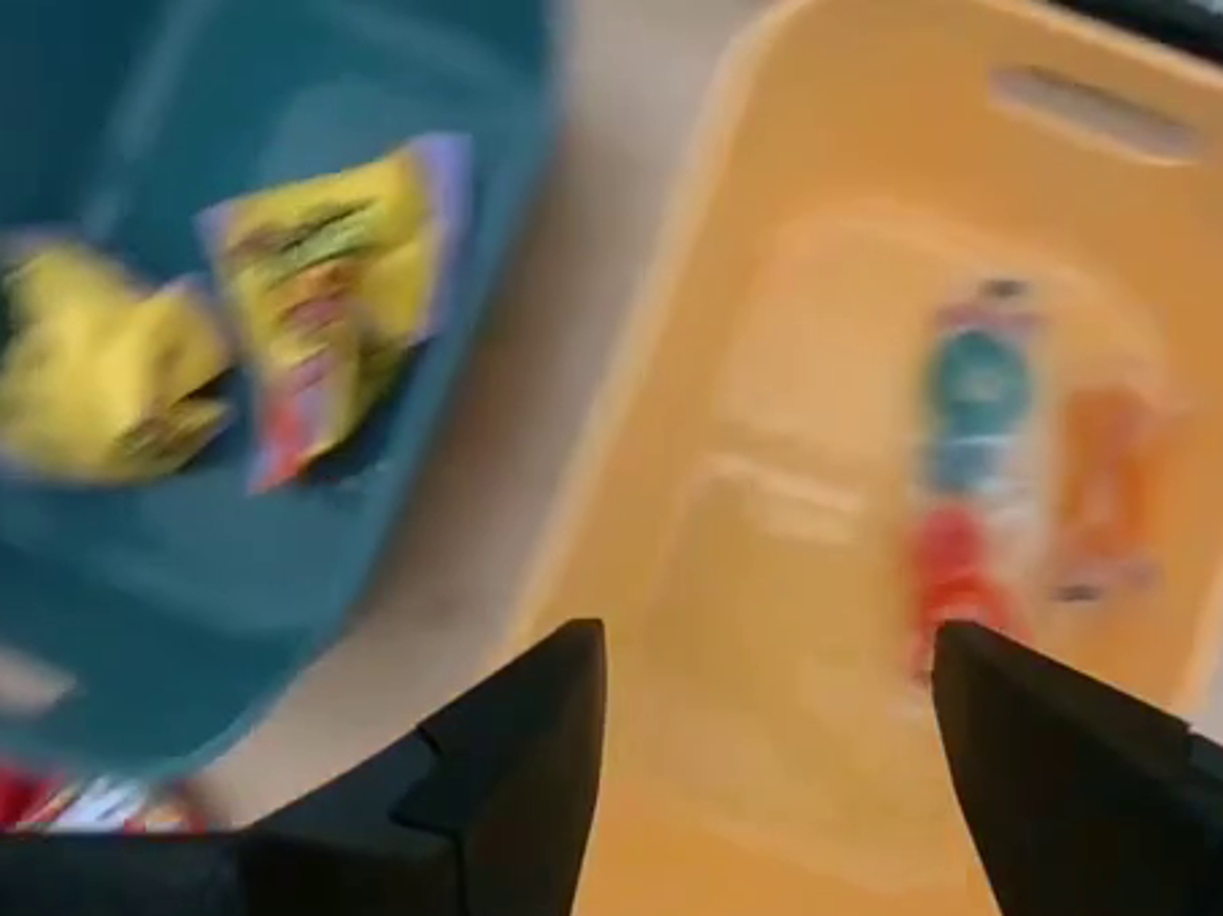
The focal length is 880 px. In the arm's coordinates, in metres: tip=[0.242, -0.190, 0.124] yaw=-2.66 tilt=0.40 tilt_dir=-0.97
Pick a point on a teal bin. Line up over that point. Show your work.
Teal bin: pixel (22, 112)
Where the gripper would land: (754, 584)
Offset right in the picture ≈ -0.184 m
Offset up in the picture ≈ 0.118 m
Picture right, in the arm's axes = (cos(yaw), sin(yaw)) = (cos(-2.66), sin(-2.66)) = (-0.886, -0.463)
Picture up, in the arm's axes = (-sin(yaw), cos(yaw)) = (0.463, -0.886)
Move = offset right × picture right + offset up × picture up = -0.184 × (-0.886, -0.463) + 0.118 × (0.463, -0.886) = (0.218, -0.019) m
Goal = tip + move = (0.242, -0.190) + (0.218, -0.019) = (0.460, -0.209) m
Length of the move = √(0.218² + (-0.019)²) = 0.219 m
Lined up before the move (within 0.02 m)? 0.219 ≥ 0.02, so no
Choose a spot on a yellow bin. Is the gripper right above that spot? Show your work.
Yellow bin: pixel (951, 144)
Where the gripper would land: (754, 584)
Offset right in the picture ≈ 0.045 m
Offset up in the picture ≈ 0.106 m
Picture right, in the arm's axes = (cos(yaw), sin(yaw)) = (cos(-2.66), sin(-2.66)) = (-0.886, -0.463)
Picture up, in the arm's axes = (-sin(yaw), cos(yaw)) = (0.463, -0.886)
Move = offset right × picture right + offset up × picture up = 0.045 × (-0.886, -0.463) + 0.106 × (0.463, -0.886) = (0.009, -0.115) m
Goal = tip + move = (0.242, -0.190) + (0.009, -0.115) = (0.251, -0.305) m
Length of the move = √(0.009² + (-0.115)²) = 0.115 m
Lined up (within 0.02 m)? 0.115 ≥ 0.02, so no
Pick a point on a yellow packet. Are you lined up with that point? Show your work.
Yellow packet: pixel (87, 417)
Where the gripper would land: (754, 584)
Offset right in the picture ≈ -0.164 m
Offset up in the picture ≈ 0.041 m
Picture right, in the arm's axes = (cos(yaw), sin(yaw)) = (cos(-2.66), sin(-2.66)) = (-0.886, -0.463)
Picture up, in the arm's axes = (-sin(yaw), cos(yaw)) = (0.463, -0.886)
Move = offset right × picture right + offset up × picture up = -0.164 × (-0.886, -0.463) + 0.041 × (0.463, -0.886) = (0.164, 0.040) m
Goal = tip + move = (0.242, -0.190) + (0.164, 0.040) = (0.406, -0.150) m
Length of the move = √(0.164² + 0.040²) = 0.169 m
Lined up (within 0.02 m)? 0.169 ≥ 0.02, so no
